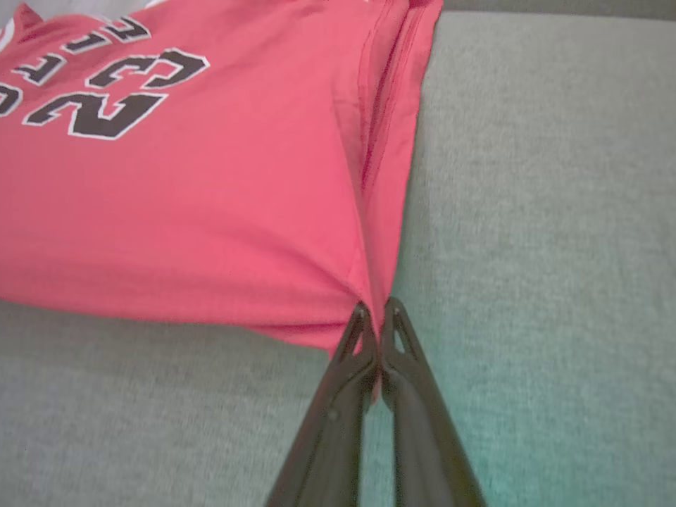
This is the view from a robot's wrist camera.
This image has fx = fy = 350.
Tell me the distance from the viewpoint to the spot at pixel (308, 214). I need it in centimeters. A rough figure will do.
It's 14 cm away.
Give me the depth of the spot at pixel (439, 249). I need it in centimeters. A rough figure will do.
Looks like 14 cm.
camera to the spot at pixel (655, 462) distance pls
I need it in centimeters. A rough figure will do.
10 cm from the camera.
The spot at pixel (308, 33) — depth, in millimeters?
The camera is 230 mm from the spot at pixel (308, 33).
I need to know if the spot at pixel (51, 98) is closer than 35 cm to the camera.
yes
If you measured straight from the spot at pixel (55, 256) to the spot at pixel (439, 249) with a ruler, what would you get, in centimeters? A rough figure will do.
Looks like 16 cm.
